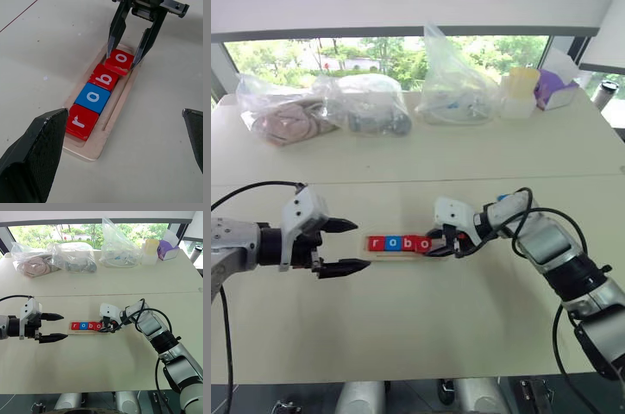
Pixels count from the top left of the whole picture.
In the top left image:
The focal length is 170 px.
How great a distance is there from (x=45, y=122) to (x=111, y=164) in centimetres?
10.8

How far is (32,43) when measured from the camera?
23.7cm

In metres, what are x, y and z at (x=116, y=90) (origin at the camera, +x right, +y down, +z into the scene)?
(0.019, -0.013, 0.201)

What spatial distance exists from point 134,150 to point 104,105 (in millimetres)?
58

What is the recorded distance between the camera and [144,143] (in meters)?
0.174

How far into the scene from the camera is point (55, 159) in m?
0.082

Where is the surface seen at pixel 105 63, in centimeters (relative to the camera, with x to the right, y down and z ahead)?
(0.5, -4.8, 20.8)

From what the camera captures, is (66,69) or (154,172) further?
(66,69)

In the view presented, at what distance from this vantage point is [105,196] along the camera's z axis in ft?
0.486

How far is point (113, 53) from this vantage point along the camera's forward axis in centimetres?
21.4

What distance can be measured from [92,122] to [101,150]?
0.030 meters

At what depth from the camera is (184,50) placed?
240 mm

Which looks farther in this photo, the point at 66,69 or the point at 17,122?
the point at 66,69

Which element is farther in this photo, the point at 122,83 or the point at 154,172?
the point at 122,83

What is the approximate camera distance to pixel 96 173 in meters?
0.158

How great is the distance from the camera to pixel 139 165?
162mm

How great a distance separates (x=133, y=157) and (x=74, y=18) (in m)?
0.227
